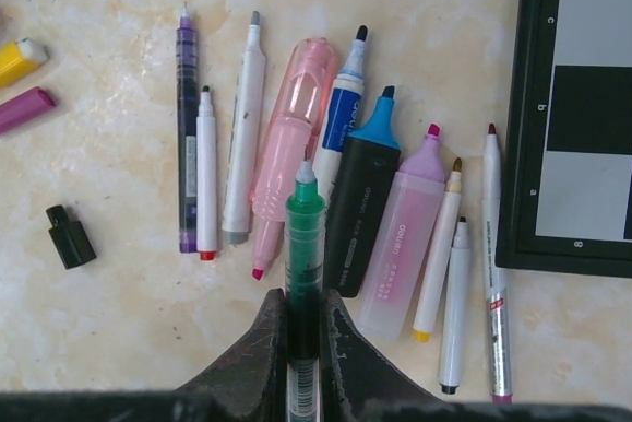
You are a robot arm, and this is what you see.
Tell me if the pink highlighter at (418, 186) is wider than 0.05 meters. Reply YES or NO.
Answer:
NO
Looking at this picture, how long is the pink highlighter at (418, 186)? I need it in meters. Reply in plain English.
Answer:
The span of the pink highlighter at (418, 186) along its longest direction is 0.102 meters.
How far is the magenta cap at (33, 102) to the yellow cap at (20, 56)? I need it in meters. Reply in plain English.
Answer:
distance from the magenta cap at (33, 102) to the yellow cap at (20, 56) is roughly 0.023 meters
